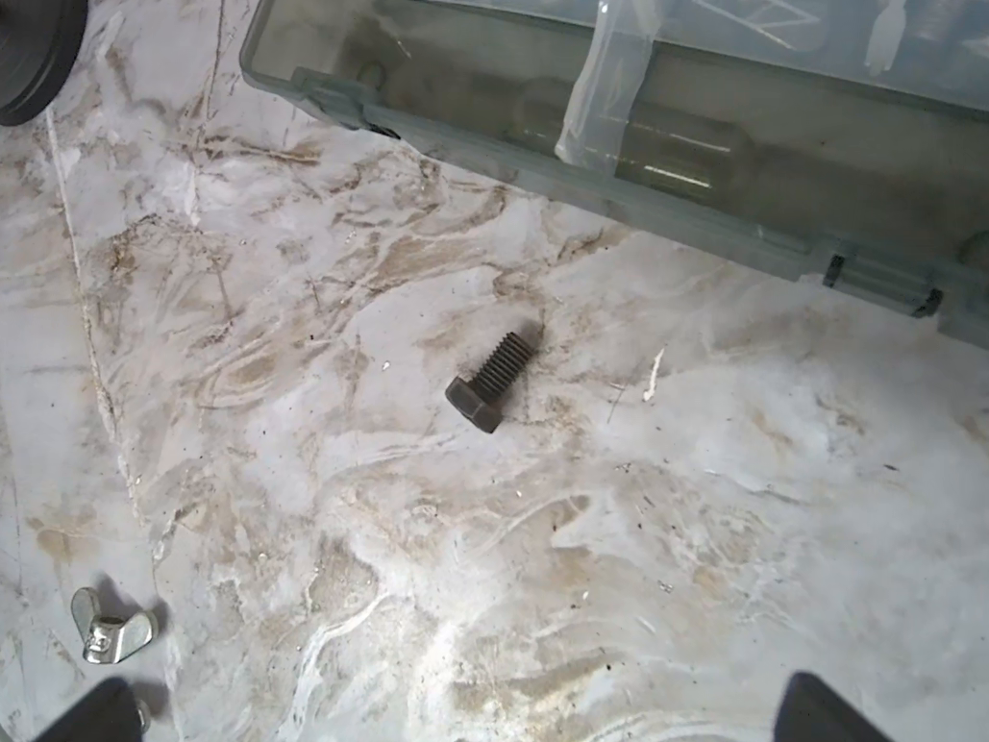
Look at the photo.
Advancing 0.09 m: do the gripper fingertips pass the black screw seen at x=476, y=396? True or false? False.
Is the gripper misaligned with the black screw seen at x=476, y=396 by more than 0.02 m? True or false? True.
